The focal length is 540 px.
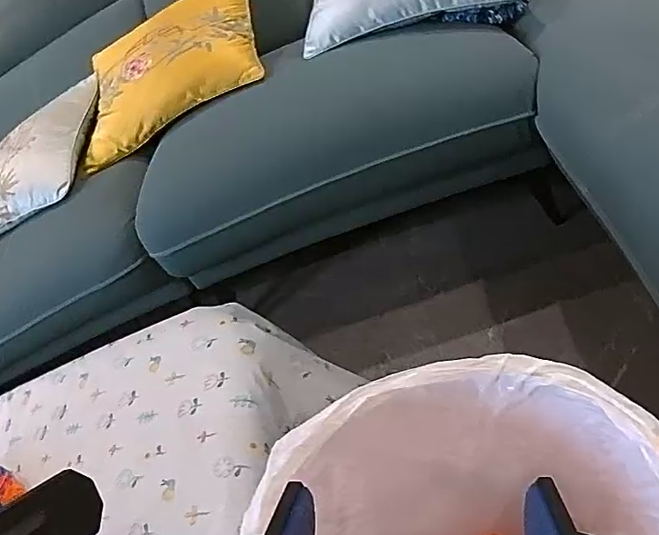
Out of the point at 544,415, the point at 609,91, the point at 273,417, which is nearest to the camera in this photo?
the point at 544,415

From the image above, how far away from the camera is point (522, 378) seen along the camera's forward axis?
293mm

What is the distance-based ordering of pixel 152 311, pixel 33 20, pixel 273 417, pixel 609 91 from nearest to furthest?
pixel 273 417, pixel 609 91, pixel 152 311, pixel 33 20

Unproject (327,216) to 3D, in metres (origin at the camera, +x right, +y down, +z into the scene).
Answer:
(-0.004, -0.086, 0.909)

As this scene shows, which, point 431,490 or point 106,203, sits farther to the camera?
point 106,203

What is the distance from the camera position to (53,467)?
0.429 meters

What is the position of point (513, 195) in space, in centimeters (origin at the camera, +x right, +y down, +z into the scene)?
(38.6, -16.2, 111.9)

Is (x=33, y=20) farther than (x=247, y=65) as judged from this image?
Yes

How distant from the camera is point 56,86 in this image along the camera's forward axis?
1.269 meters

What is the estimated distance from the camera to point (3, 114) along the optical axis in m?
1.305

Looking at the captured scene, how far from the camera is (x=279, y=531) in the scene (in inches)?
3.97

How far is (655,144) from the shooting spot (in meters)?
0.513

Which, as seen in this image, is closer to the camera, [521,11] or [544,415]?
[544,415]

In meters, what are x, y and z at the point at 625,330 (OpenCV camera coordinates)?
(0.482, 0.092, 0.799)

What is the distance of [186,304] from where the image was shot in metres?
1.079

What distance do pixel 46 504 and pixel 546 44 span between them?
2.932ft

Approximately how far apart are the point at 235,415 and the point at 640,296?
75.2cm

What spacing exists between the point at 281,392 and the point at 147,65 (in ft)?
2.835

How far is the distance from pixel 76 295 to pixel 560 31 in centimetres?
94.6

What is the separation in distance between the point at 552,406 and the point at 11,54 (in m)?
1.609

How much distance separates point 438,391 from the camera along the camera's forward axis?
314 mm

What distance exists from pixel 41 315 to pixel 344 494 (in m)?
0.835

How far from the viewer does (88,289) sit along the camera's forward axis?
929 millimetres
